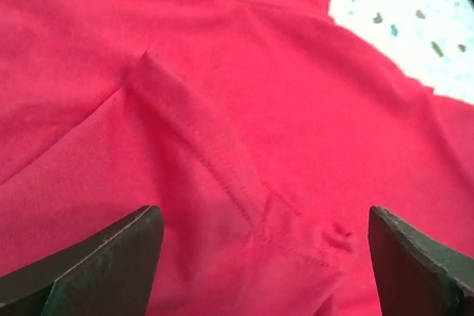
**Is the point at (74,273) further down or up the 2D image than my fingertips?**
Down.

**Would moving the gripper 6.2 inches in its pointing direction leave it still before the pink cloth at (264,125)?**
Nope.

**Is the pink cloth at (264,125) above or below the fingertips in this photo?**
Above.

